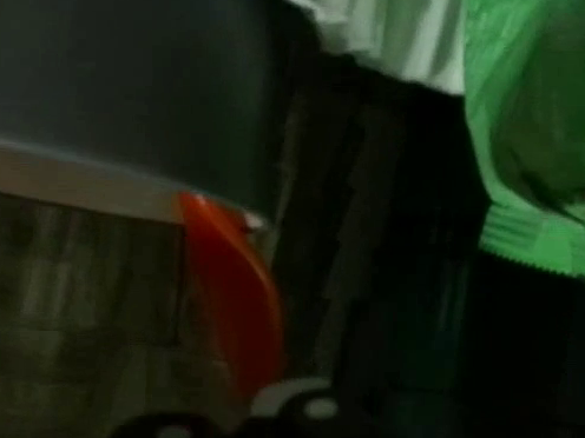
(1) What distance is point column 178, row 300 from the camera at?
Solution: 13.1 in
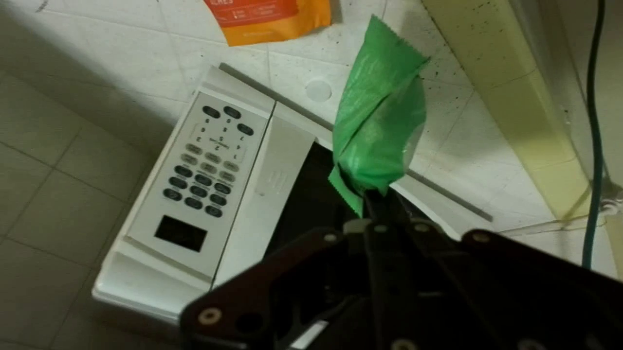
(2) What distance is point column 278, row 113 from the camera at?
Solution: 15.6 in
